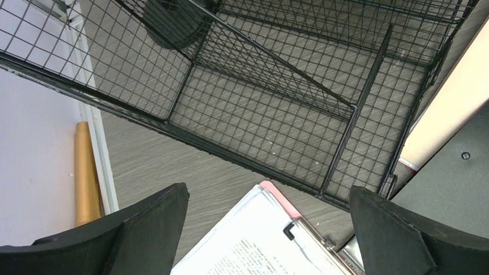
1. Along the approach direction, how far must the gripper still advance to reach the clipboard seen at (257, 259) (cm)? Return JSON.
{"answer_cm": 4.1}
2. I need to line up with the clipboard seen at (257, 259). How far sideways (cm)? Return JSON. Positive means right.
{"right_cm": -1.5}
